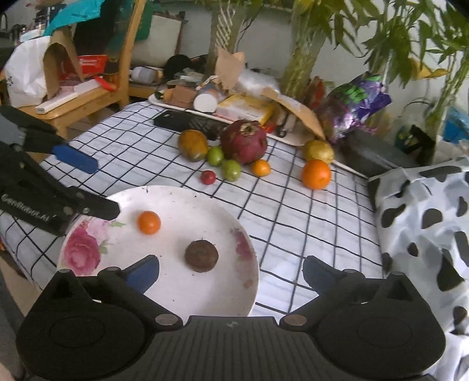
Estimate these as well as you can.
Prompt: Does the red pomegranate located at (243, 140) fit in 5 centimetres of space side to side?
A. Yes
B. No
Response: B.

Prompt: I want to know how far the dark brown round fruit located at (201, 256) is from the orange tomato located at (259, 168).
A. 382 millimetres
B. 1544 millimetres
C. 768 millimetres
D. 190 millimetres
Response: D.

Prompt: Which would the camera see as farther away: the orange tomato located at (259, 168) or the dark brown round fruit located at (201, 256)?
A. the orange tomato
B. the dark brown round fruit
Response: A.

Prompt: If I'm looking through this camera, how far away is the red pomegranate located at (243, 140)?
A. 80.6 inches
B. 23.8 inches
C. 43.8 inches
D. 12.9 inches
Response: D.

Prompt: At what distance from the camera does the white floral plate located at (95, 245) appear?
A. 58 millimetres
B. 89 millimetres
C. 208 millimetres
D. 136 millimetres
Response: C.

